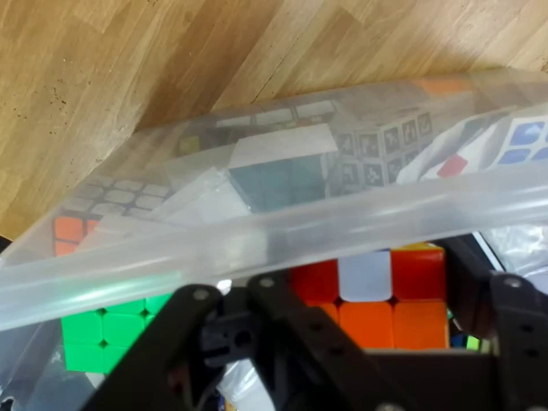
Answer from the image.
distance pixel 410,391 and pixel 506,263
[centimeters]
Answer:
21.2cm
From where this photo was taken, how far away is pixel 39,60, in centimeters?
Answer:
35.2cm
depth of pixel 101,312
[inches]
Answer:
7.3in
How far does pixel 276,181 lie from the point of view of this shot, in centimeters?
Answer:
21.4cm
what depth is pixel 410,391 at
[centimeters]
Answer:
8.3cm
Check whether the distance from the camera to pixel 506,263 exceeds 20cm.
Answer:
Yes
